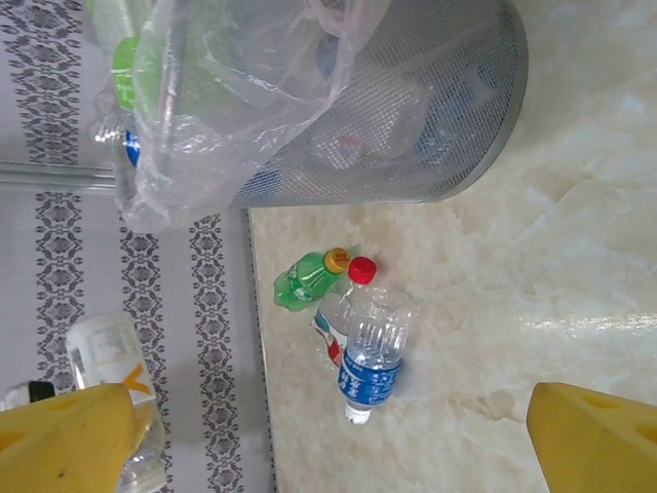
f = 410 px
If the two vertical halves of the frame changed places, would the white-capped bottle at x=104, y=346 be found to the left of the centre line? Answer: no
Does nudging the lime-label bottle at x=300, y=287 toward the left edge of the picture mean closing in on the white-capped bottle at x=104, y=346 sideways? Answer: yes
